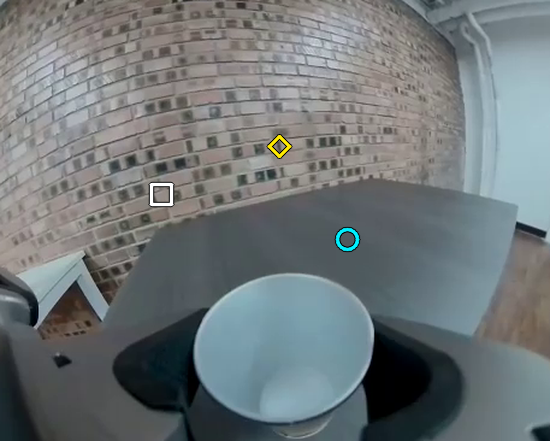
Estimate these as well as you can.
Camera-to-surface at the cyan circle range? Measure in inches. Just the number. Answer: 14.7
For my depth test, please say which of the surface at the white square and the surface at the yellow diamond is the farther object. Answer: surface at the yellow diamond
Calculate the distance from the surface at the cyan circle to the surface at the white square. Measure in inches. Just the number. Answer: 27.8
